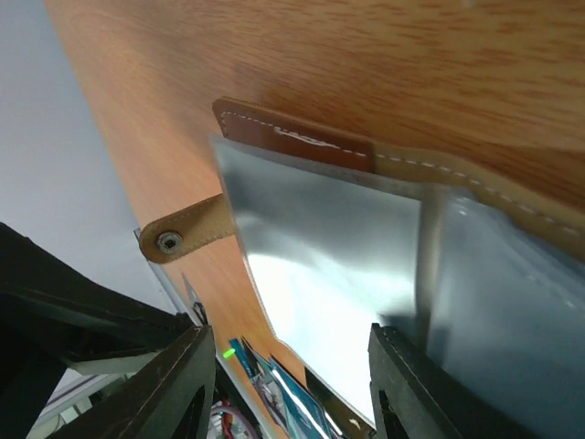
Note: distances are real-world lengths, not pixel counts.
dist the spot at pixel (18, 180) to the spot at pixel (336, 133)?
586 mm
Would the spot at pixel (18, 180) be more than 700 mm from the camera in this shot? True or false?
false
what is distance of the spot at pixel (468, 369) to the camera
70 mm
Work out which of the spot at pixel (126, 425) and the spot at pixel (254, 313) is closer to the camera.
the spot at pixel (126, 425)
